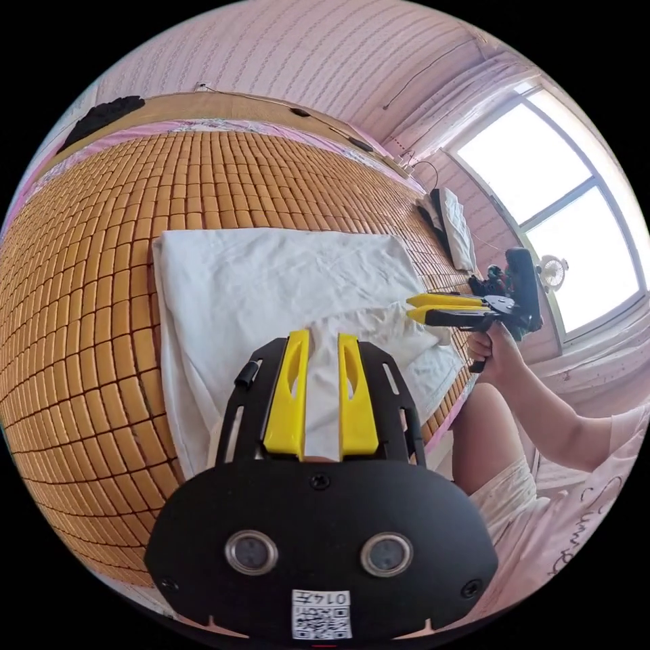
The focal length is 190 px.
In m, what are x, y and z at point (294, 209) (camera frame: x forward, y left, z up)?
(0.290, 0.059, 0.211)

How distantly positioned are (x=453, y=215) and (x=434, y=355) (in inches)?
25.18

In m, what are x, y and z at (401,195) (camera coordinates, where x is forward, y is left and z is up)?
(0.633, -0.303, 0.556)

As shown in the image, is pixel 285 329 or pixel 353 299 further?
pixel 353 299

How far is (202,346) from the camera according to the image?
6.10 inches

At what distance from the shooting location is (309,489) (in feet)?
0.14

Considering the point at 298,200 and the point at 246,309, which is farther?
the point at 298,200

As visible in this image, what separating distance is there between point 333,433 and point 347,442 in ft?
0.48

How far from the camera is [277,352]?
99mm

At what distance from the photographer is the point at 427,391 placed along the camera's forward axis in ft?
0.94

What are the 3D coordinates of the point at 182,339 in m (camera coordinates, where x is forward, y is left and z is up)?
(0.147, 0.135, -0.008)

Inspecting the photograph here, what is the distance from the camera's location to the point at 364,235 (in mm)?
353

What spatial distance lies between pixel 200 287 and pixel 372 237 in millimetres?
329

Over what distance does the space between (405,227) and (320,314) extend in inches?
18.29

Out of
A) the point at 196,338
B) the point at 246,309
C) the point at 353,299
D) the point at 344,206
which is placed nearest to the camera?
the point at 196,338

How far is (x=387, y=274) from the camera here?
0.34m

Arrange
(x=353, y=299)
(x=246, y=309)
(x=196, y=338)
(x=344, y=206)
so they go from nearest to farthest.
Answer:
(x=196, y=338), (x=246, y=309), (x=353, y=299), (x=344, y=206)

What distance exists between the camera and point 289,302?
219 millimetres

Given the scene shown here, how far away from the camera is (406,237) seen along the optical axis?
0.47 m

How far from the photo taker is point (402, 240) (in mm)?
445

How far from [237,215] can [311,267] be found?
137mm

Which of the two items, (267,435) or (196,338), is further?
(196,338)

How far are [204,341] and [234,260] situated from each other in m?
0.10
